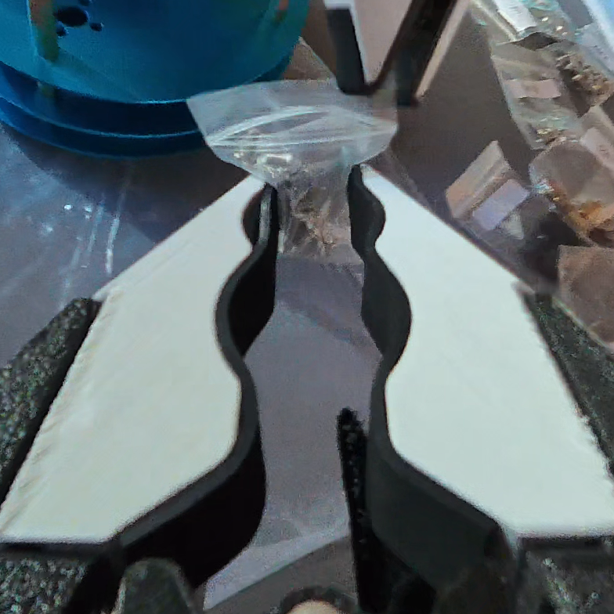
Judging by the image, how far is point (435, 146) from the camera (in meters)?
0.252

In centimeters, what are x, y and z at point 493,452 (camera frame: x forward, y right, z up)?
(7.3, 2.1, -1.6)

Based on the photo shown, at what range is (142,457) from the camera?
74 mm

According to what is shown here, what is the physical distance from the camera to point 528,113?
27.4cm

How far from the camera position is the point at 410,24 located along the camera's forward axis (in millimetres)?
113

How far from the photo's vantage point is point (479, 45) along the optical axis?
0.283 meters

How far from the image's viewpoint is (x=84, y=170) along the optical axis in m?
0.203

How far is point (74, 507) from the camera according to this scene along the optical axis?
0.227ft

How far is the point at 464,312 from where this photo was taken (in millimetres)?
91

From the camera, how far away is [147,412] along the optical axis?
79 mm
